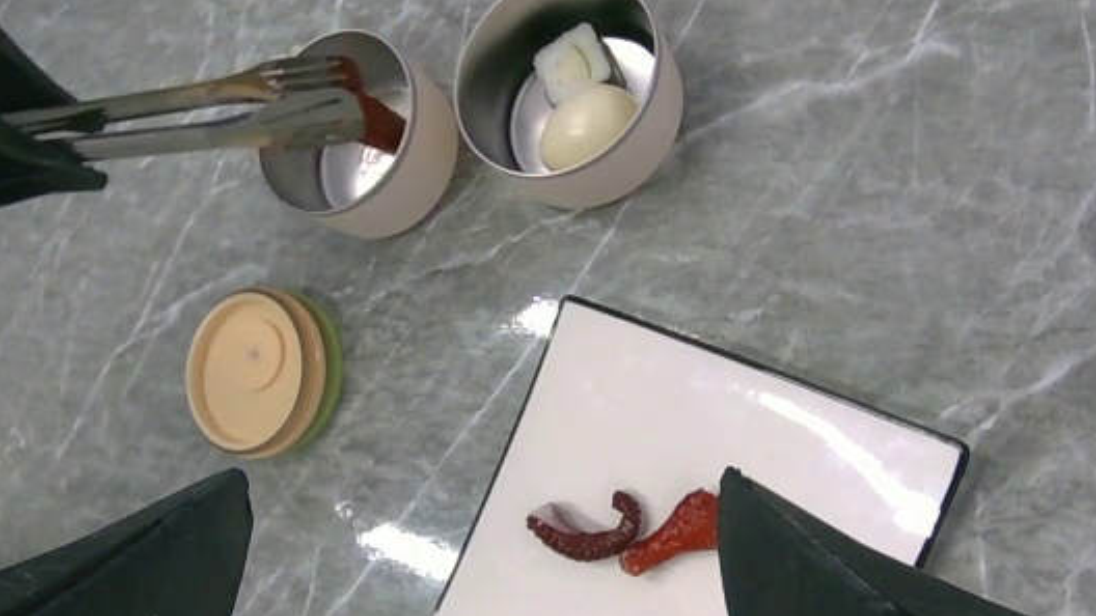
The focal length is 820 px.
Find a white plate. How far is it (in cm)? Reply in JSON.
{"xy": [642, 409], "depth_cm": 43.6}
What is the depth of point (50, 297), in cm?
68.0
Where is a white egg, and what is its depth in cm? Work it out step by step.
Pixel: (596, 115)
Opposite edges: (540, 154), (630, 94)
Span in the image = √((630 - 540)² + (154 - 94)²) = 108 px
Actual span ≈ 5.8 cm
Distance = focal length × actual span / span in the image = 820 × 5.8 / 108 = 44.0 cm
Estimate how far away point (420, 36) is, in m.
0.544
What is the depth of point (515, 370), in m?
0.488
